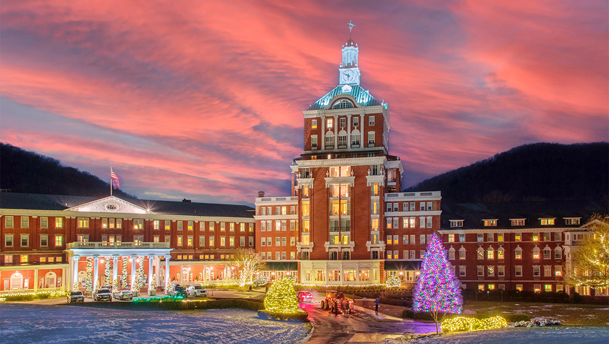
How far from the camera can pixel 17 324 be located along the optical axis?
40938 mm

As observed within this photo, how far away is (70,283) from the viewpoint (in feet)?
251

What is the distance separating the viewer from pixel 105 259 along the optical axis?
78688 millimetres

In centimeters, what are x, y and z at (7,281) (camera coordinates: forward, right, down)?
(7625, -4138, 1519)

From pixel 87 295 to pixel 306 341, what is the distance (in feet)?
134

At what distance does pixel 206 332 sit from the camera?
147 feet

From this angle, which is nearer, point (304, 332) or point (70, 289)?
point (304, 332)

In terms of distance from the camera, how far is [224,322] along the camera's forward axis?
49594 mm

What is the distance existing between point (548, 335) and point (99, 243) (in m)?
60.2

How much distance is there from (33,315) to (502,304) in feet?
185

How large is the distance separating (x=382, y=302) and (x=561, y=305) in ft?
76.5

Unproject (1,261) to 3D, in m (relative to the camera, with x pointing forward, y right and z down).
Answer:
(77.25, -42.80, 12.60)

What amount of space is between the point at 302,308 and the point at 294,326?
13.6m

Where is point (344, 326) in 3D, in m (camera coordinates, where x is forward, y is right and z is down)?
(50.78, 3.74, 14.27)

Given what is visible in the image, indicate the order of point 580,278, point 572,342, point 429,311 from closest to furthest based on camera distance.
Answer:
point 572,342
point 429,311
point 580,278

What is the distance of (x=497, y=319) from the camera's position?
46062 mm

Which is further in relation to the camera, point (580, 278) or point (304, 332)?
point (580, 278)

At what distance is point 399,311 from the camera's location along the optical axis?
62656 millimetres

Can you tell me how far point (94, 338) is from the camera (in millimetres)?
38938

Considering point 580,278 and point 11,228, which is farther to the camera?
point 11,228

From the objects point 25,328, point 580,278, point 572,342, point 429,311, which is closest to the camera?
point 572,342

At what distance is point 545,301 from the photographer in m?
76.1

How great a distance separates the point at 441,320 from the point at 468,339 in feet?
34.7
